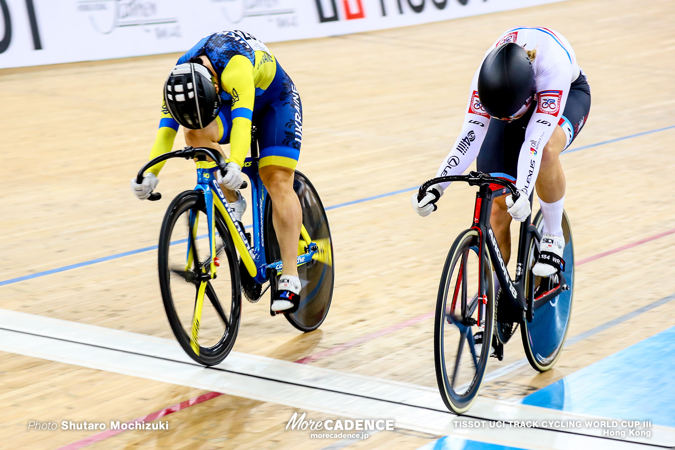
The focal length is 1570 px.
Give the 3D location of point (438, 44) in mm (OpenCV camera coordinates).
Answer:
(1613, -2872, 25047)

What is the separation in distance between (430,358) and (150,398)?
50.7 inches

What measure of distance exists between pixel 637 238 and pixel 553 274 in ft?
11.4

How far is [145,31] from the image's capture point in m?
21.2

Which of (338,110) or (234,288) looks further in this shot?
(338,110)

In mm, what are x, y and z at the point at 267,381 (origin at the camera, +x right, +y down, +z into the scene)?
(-267, 594, 5969)

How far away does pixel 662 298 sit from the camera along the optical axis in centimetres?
746

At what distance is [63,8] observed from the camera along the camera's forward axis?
63.9 feet

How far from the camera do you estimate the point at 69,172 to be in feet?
41.8

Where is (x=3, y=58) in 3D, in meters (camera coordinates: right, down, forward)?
(-4.00, -1.99, 18.80)

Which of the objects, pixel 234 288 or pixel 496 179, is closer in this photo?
pixel 496 179

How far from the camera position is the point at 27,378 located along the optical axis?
598 centimetres

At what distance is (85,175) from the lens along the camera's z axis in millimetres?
12594

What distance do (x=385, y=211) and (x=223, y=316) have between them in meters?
4.59

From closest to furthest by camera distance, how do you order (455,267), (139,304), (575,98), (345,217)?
(455,267), (575,98), (139,304), (345,217)

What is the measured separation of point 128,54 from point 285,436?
53.6 ft

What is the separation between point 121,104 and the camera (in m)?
17.2

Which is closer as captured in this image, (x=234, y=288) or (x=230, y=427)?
(x=230, y=427)

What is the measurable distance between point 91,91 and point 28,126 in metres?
2.86

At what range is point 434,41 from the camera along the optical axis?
83.7ft

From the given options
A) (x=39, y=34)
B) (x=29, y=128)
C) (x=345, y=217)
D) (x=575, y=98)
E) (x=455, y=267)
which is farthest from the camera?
(x=39, y=34)

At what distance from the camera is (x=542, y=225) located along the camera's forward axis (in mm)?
6141

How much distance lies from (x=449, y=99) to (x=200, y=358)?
12.6 m
